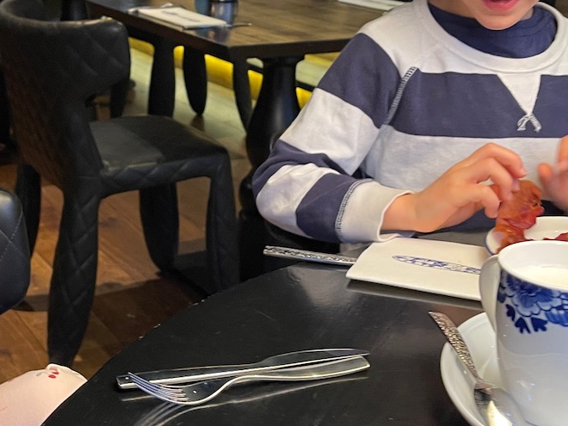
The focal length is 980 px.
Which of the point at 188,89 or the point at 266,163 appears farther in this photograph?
the point at 188,89

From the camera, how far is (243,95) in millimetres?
5008

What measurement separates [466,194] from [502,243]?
0.08 meters

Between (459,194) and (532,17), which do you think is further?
(532,17)

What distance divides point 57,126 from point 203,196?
1.70 metres

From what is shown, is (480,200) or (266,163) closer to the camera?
(480,200)

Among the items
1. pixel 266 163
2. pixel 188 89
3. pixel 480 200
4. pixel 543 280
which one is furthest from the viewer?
pixel 188 89

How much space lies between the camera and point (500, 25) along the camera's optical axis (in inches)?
58.2

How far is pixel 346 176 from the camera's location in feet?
4.39

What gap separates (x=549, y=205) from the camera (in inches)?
52.9

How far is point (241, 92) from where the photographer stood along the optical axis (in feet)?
16.5

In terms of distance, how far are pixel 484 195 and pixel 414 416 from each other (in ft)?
1.41

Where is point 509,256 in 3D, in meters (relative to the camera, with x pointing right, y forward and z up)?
(0.17, 0.76, -0.03)

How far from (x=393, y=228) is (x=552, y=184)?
0.69ft

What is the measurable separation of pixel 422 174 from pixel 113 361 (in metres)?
0.79

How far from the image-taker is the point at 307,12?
324 cm

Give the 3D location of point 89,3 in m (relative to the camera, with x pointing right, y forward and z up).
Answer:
(-0.75, 3.67, 0.81)

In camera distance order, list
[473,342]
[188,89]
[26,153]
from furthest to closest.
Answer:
1. [188,89]
2. [26,153]
3. [473,342]

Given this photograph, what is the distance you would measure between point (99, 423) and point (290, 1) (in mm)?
2931

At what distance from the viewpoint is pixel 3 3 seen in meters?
2.46

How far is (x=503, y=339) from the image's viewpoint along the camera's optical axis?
74 centimetres

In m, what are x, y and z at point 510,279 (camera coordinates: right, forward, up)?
(0.15, 0.71, -0.04)

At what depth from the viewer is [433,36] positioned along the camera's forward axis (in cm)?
151
